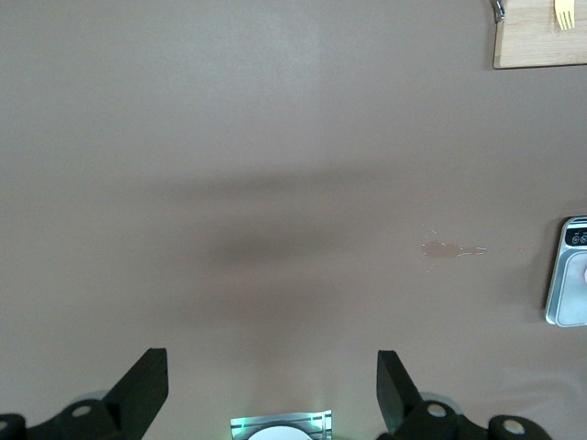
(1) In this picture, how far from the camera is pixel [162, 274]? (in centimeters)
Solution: 57.1 cm.
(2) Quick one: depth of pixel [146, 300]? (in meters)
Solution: 0.584 m.
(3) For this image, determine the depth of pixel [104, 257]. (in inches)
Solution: 21.8 in.
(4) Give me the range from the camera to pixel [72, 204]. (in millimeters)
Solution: 524 mm.
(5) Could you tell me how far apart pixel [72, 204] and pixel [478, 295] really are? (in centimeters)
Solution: 68.2 cm.
